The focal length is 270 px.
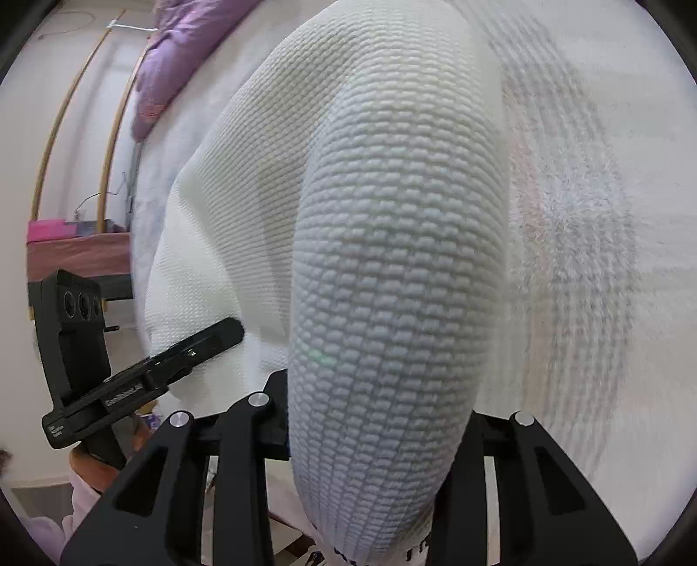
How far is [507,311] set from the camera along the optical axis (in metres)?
0.121

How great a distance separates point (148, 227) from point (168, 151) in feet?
0.610

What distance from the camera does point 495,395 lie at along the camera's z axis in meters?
0.127

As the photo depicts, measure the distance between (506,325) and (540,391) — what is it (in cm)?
4.7

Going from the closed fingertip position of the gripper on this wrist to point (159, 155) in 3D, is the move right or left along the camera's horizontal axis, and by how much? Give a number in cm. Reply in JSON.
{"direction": "left", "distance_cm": 44.3}

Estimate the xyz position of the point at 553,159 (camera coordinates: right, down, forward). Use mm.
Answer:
(105, -63, 97)

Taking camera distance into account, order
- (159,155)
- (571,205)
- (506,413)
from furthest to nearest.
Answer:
(159,155) > (506,413) > (571,205)

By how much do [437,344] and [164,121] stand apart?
74.3 centimetres

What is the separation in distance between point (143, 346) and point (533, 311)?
902 millimetres

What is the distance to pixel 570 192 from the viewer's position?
0.308 feet

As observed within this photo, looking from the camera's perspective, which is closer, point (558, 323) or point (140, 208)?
point (558, 323)

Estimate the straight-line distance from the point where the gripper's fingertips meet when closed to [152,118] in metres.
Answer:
0.856

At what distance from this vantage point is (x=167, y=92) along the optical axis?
42.9 centimetres

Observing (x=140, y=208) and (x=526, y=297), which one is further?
(x=140, y=208)

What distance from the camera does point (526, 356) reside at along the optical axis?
0.117 meters

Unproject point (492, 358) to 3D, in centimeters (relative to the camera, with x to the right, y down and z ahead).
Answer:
(7.9, 4.3, 12.8)

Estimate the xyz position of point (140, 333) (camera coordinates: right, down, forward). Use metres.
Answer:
(-0.639, 0.161, 0.620)

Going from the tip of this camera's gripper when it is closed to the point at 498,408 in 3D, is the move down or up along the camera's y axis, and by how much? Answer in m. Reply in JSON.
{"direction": "down", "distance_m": 0.039}

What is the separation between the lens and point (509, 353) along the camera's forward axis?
0.122 m

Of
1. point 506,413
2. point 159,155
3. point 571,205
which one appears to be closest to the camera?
point 571,205

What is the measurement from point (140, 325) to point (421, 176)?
2.823ft

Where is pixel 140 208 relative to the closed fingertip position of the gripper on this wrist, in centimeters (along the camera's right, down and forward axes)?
(-58.1, -23.7, 42.4)

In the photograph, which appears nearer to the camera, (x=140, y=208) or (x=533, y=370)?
(x=533, y=370)

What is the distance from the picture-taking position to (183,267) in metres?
0.178

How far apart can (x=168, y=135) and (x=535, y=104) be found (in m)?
0.638

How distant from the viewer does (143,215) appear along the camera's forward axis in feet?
1.730

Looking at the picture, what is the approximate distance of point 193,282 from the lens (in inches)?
6.96
